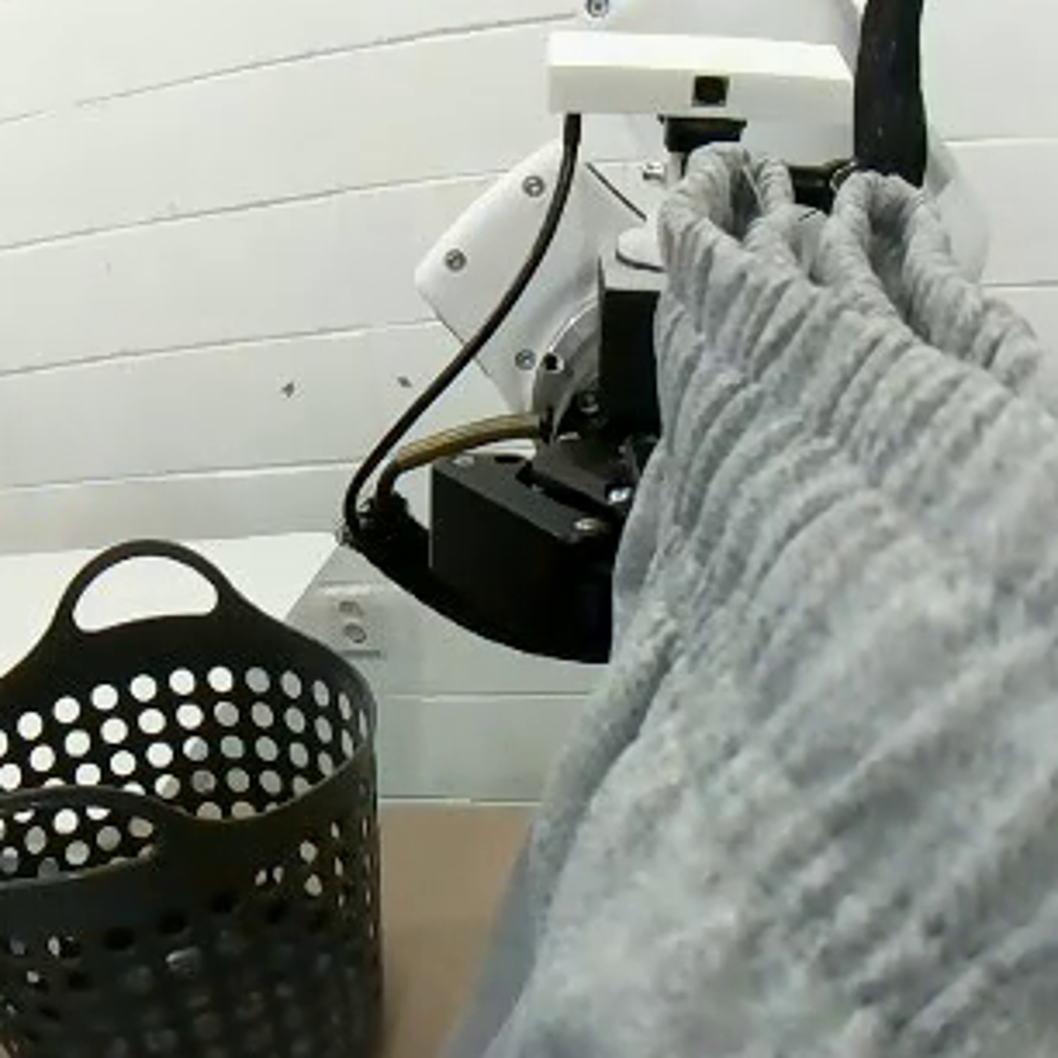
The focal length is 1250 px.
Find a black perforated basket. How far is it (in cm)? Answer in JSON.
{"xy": [181, 949], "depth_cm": 48.9}
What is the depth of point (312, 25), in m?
1.587
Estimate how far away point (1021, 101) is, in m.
1.429
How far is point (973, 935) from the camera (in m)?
0.069
